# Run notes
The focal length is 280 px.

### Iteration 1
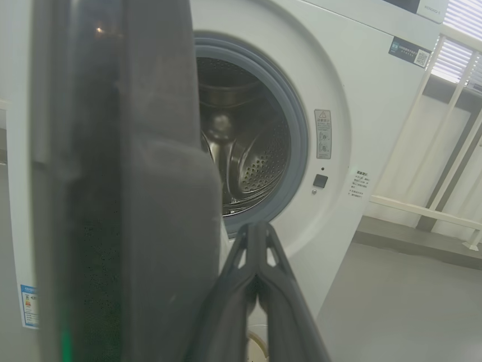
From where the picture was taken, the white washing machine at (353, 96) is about 42.4cm away.
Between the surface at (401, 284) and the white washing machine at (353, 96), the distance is 103.1cm.
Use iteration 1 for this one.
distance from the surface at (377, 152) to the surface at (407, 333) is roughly 73.6cm

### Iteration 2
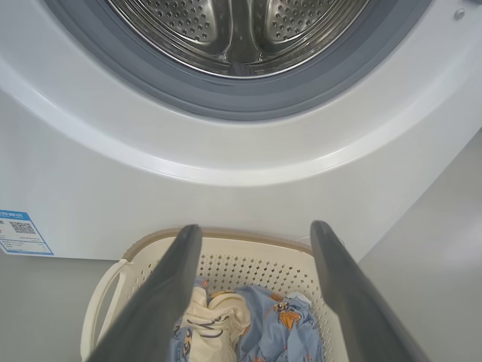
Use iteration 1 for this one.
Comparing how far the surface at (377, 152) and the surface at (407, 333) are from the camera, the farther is the surface at (407, 333).
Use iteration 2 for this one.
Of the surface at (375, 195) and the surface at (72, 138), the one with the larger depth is the surface at (375, 195).
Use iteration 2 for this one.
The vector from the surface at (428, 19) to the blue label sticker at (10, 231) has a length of 55.2cm.
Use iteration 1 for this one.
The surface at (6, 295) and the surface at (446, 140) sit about 189.3cm from each other.
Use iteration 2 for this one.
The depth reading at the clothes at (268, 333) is 34.4cm.
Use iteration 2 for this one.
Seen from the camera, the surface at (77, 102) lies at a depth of 28.5cm.
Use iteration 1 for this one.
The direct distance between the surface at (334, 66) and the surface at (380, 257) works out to 118.5cm.
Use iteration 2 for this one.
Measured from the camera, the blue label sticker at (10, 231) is 39.2cm away.
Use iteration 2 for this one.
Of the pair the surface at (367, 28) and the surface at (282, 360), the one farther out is the surface at (282, 360).
